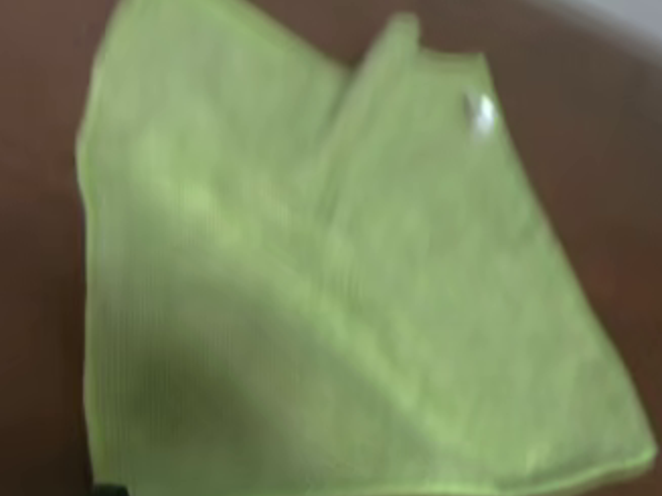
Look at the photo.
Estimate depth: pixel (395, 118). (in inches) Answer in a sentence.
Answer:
Looking through the camera, pixel (395, 118) is about 16.6in away.
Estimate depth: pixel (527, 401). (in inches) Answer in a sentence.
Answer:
Looking through the camera, pixel (527, 401) is about 13.3in away.
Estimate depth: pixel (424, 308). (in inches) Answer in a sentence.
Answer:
Looking through the camera, pixel (424, 308) is about 13.5in away.
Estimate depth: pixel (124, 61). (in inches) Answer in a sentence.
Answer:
Looking through the camera, pixel (124, 61) is about 13.9in away.
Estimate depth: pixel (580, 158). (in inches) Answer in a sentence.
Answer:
Looking through the camera, pixel (580, 158) is about 19.5in away.
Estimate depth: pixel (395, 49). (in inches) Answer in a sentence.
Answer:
Looking through the camera, pixel (395, 49) is about 18.2in away.
